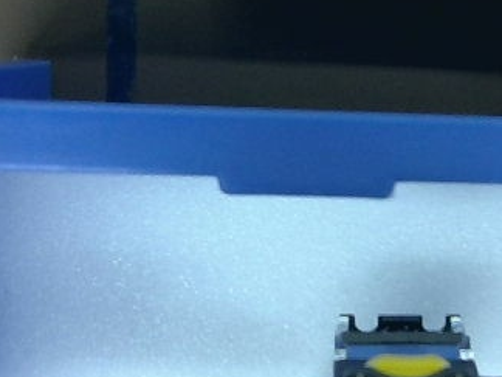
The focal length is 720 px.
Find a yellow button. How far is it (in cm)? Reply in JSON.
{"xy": [400, 366], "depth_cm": 14.9}
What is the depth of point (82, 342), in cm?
24.0
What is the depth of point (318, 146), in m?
0.122
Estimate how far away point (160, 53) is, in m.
0.253
